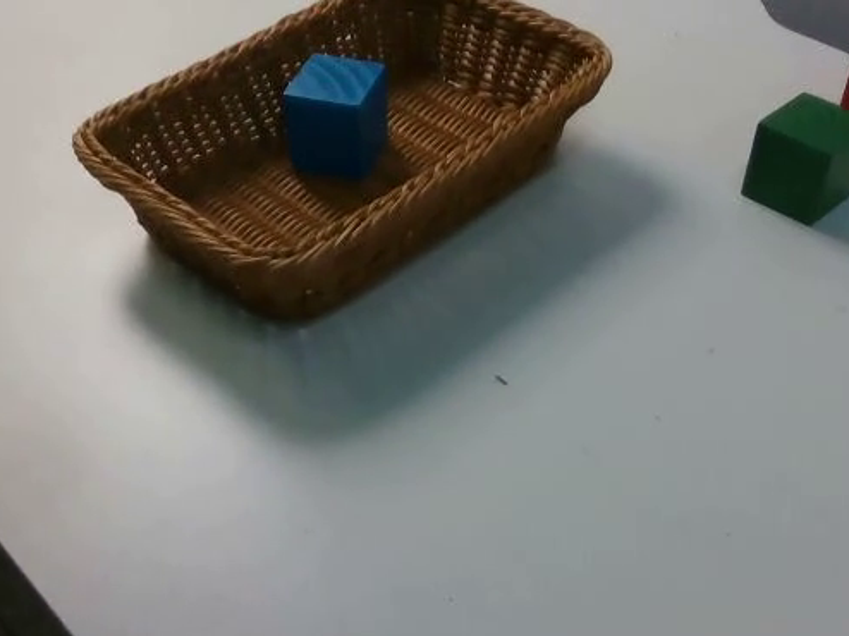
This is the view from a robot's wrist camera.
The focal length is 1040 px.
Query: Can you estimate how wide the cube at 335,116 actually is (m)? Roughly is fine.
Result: 0.06 m
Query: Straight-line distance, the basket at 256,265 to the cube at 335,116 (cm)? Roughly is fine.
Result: 16 cm
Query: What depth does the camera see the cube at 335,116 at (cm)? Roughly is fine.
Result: 63 cm
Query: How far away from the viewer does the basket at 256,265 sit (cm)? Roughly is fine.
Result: 53 cm
